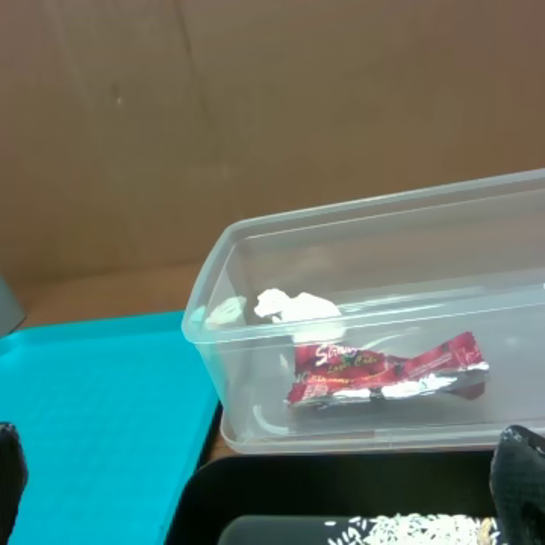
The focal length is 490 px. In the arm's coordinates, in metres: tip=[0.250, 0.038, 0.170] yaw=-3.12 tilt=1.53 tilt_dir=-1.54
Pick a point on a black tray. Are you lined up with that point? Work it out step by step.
Black tray: at (329, 486)
Going straight down, the gripper lands: below the image
Offset right in the image: about 0.004 m
Offset up in the image: about 0.121 m
Image right, in the arm's axes = (cos(yaw), sin(yaw)) = (cos(-3.12), sin(-3.12)) = (-1.000, -0.022)
Image up, in the arm's axes = (-sin(yaw), cos(yaw)) = (0.022, -1.000)
Move = offset right * image right + offset up * image up = 0.004 * (-1.000, -0.022) + 0.121 * (0.022, -1.000) = (-0.001, -0.121) m
Target = tip + move = (0.250, 0.038) + (-0.001, -0.121) = (0.249, -0.083) m
Length of the move = sqrt((-0.001)^2 + (-0.121)^2) = 0.121 m
Lined up (within 0.02 m)? 0.121 >= 0.02, so no
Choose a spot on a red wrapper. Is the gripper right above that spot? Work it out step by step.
Red wrapper: at (345, 376)
Going straight down, the gripper lands: below the image
Offset right in the image: about 0.026 m
Offset up in the image: about 0.187 m
Image right, in the arm's axes = (cos(yaw), sin(yaw)) = (cos(-3.12), sin(-3.12)) = (-1.000, -0.022)
Image up, in the arm's axes = (-sin(yaw), cos(yaw)) = (0.022, -1.000)
Move = offset right * image right + offset up * image up = 0.026 * (-1.000, -0.022) + 0.187 * (0.022, -1.000) = (-0.022, -0.188) m
Target = tip + move = (0.250, 0.038) + (-0.022, -0.188) = (0.228, -0.150) m
Length of the move = sqrt((-0.022)^2 + (-0.188)^2) = 0.189 m
Lined up (within 0.02 m)? 0.189 >= 0.02, so no
